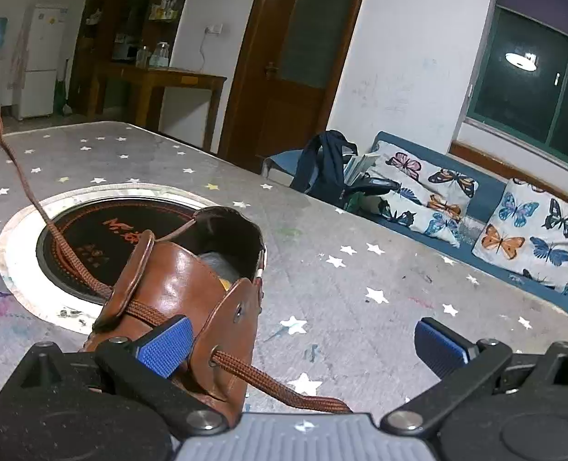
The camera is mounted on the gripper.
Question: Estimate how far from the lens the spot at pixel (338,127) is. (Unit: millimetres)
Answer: 2159 millimetres

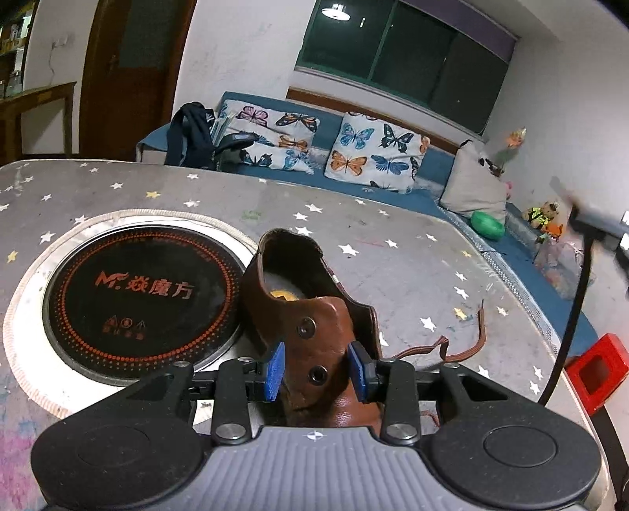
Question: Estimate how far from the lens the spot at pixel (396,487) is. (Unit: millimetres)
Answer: 43 millimetres

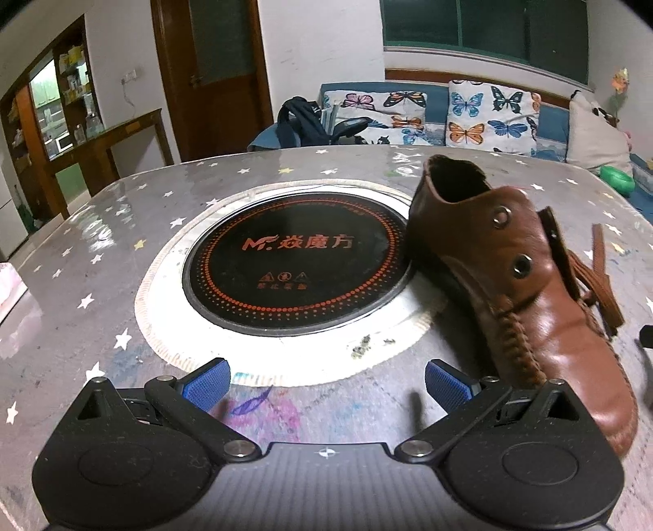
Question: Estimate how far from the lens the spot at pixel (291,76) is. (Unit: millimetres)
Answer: 1685 millimetres

